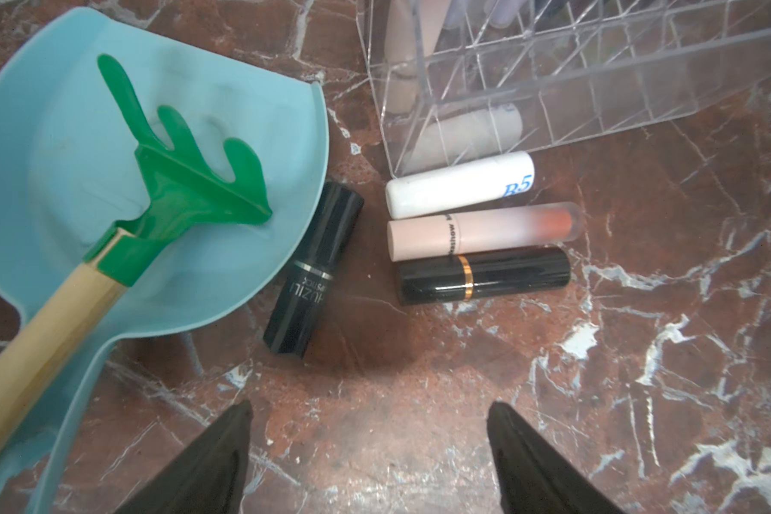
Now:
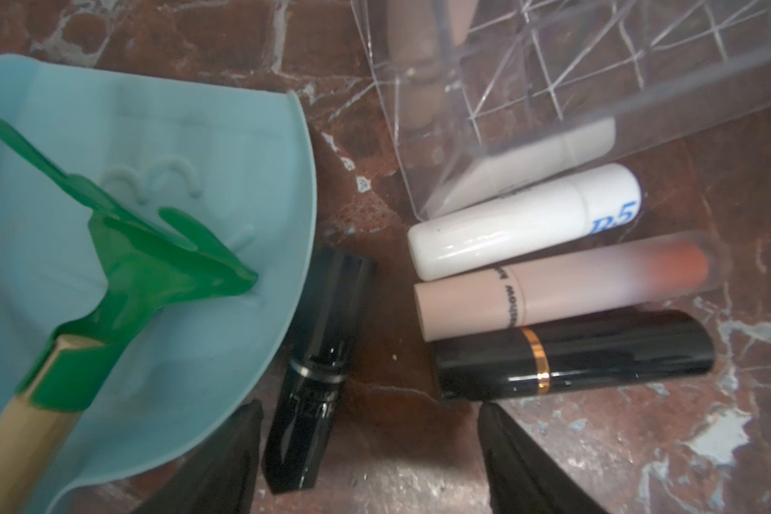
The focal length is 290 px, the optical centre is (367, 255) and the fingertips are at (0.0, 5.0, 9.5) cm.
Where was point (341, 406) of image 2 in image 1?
[327, 307]
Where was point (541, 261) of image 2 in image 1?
[473, 212]
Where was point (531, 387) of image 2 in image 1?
[461, 293]
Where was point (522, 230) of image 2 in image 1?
[462, 188]
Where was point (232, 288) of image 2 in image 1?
[252, 219]
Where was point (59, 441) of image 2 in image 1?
[110, 304]
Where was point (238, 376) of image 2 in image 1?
[244, 285]
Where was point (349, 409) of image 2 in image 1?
[331, 312]
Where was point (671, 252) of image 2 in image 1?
[551, 212]
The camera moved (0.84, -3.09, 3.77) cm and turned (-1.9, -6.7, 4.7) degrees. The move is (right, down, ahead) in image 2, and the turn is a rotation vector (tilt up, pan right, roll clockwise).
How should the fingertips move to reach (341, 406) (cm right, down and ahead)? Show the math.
In image 1: (327, 307)
Lens distortion: small
Corrected for the turn = (327, 307) rotated by (1.9, 6.7, -4.7) degrees = (365, 298)
Parallax in y = 298 - 406 = -108 px
Pixels from centre = 298 - 255 = 43 px
Depth = (focal length * move down - pixels from centre * move ahead) / parallax = (290 * (-3.09) - 43 * 3.77) / (-108) = (-896.1 - 162.11) / (-108) = -1058.21 / (-108) = 9.8 cm
Right of the camera ~ -0.9 cm
Down from the camera ~ 4.8 cm
From the fingertips = (right, down, depth) - fingertips = (-0.9, 4.8, 9.8) - (0.0, 5.0, 9.5) = (-0.9, -0.2, 0.3) cm
Would closing now pinch that exact spot? yes
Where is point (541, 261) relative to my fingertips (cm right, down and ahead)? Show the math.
In image 1: (473, 212)
Lens distortion: small
Corrected for the turn = (473, 212) rotated by (1.9, 6.7, -4.7) degrees = (510, 189)
Parallax in y = 189 - 261 = -72 px
Pixels from centre = 189 - 255 = -66 px
Depth = (focal length * move down - pixels from centre * move ahead) / parallax = (290 * (-3.09) - (-66) * 3.77) / (-72) = (-896.1 - (-248.82)) / (-72) = -647.28 / (-72) = 9.0 cm
Right of the camera = (x - centre x) * depth / focal length = (541 - 367) * 9.0 / 290 = 5.4 cm
Down from the camera = (y - centre y) * depth / focal length = (261 - 255) * 9.0 / 290 = 0.2 cm
From the fingertips = (right, down, depth) - fingertips = (5.4, 0.2, 9.0) - (0.0, 5.0, 9.5) = (5.4, -4.8, -0.5) cm
Would closing now pinch that exact spot? no
